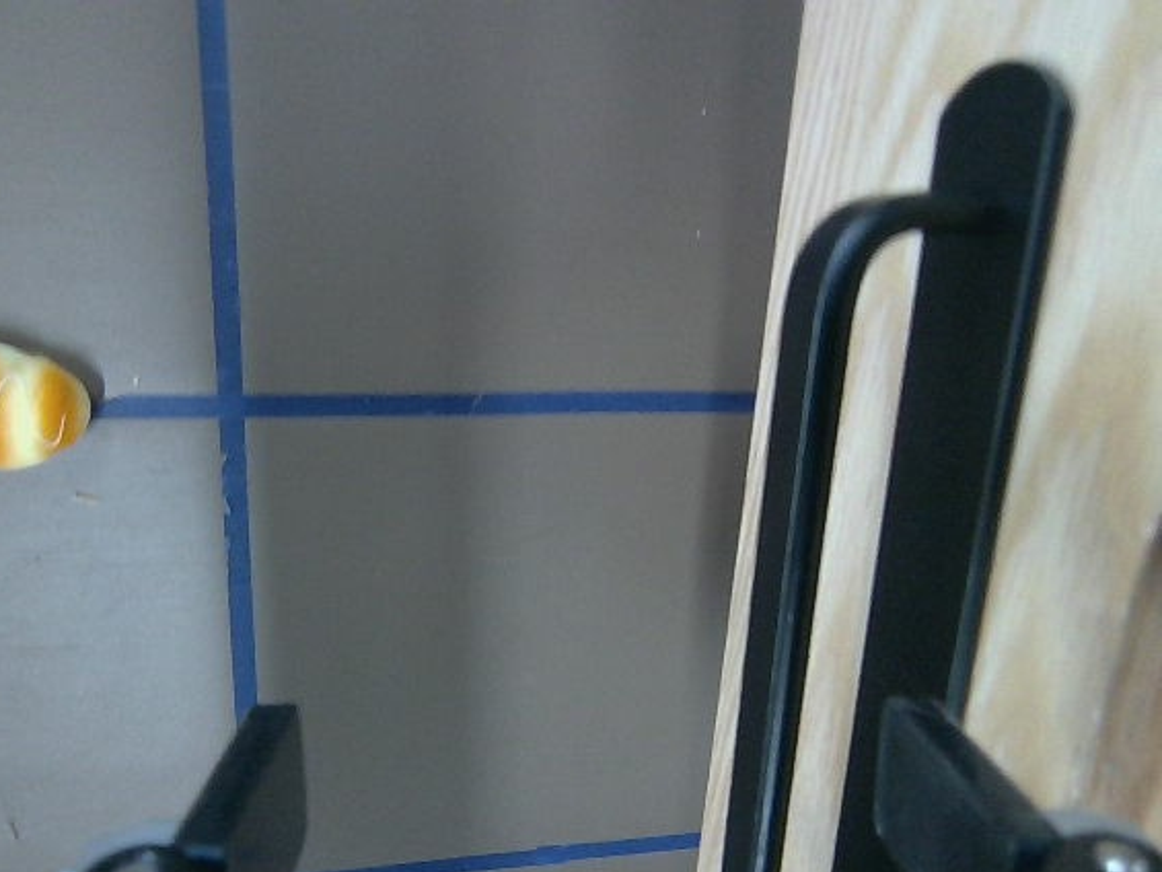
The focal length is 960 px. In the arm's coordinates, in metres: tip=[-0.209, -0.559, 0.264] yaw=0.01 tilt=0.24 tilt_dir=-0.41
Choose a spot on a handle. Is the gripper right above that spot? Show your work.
Handle: at (982, 216)
Going straight down, the gripper lands at: (427, 405)
Gap right in the image ~ 0.083 m
Gap up in the image ~ 0.078 m
Image right, in the arm's axes = (cos(yaw), sin(yaw)) = (cos(0.01), sin(0.01)) = (1.000, 0.010)
Image up, in the arm's axes = (-sin(yaw), cos(yaw)) = (-0.010, 1.000)
Move = gap right * image right + gap up * image up = 0.083 * (1.000, 0.010) + 0.078 * (-0.010, 1.000) = (0.082, 0.079) m
New position = tip + move = (-0.209, -0.559) + (0.082, 0.079) = (-0.127, -0.480) m
Length of the move = sqrt(0.082**2 + 0.079**2) = 0.114 m
Lined up (within 0.02 m)? 0.114 >= 0.02, so no
